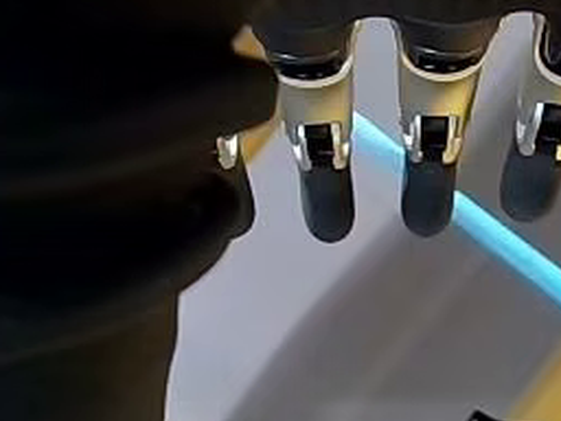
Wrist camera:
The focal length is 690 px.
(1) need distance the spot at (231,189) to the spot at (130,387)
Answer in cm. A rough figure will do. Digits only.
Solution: 2
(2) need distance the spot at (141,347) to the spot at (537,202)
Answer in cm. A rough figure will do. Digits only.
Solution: 14
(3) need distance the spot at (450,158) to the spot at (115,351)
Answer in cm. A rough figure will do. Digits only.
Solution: 14
